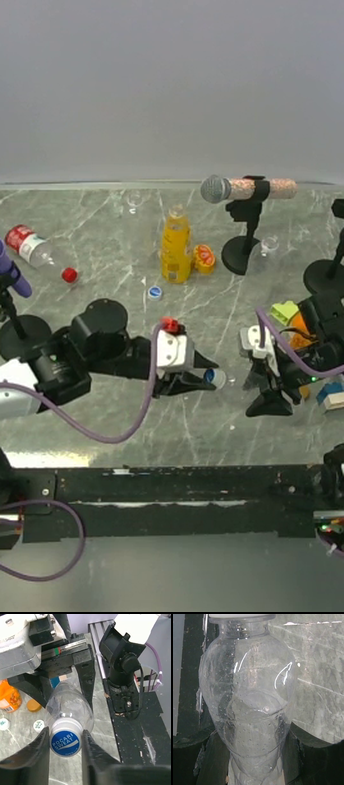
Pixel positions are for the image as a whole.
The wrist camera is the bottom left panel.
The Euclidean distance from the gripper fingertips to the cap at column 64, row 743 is 13mm.
